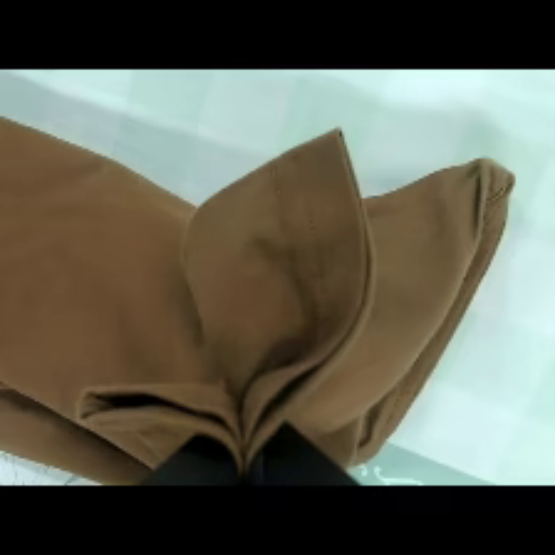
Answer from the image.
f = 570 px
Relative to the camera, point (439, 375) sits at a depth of 28 cm.
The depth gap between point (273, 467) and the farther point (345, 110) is 12 cm.
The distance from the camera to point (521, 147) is 26 cm.
